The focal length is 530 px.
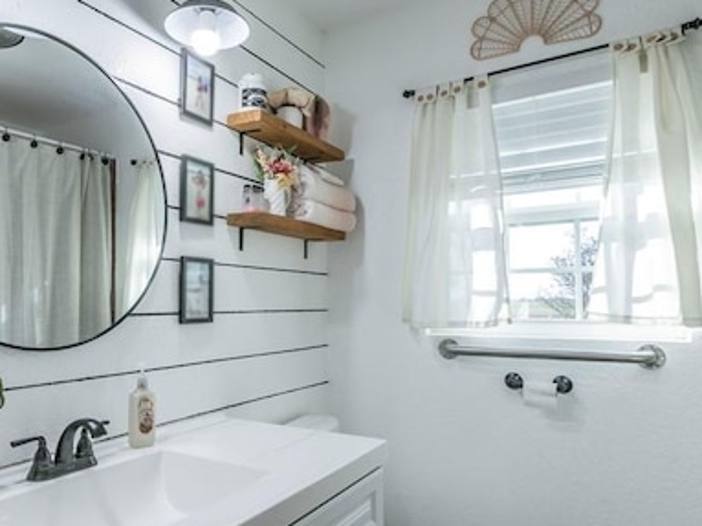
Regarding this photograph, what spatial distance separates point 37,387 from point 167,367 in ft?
1.40

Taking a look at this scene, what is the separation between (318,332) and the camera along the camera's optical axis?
2.36 m

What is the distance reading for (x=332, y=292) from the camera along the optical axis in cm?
242

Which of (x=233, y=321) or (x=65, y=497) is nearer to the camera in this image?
(x=65, y=497)

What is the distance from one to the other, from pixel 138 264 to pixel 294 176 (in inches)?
26.7

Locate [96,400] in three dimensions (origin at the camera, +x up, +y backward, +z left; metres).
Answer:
(-0.36, -1.27, 0.66)

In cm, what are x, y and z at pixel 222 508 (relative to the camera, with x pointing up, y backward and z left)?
(-46, -94, 24)

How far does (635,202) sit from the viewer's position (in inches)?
74.0

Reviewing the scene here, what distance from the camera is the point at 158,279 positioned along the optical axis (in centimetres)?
150

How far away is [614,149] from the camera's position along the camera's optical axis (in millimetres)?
1932

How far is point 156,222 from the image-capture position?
148 centimetres

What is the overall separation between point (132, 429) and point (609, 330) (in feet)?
5.27

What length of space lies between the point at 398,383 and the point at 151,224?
1260 mm

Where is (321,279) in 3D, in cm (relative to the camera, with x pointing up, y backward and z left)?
(-8, -239, 15)

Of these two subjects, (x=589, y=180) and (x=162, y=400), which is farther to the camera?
(x=589, y=180)

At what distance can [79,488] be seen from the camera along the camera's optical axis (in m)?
1.07

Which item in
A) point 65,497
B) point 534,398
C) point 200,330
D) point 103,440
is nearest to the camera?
point 65,497

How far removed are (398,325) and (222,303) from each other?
0.82m

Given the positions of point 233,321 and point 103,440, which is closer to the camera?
point 103,440

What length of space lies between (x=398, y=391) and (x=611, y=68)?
1.39 metres

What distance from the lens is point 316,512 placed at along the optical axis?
3.75ft

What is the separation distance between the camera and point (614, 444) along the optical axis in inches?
76.3

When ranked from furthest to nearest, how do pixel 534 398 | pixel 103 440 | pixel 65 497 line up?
pixel 534 398
pixel 103 440
pixel 65 497
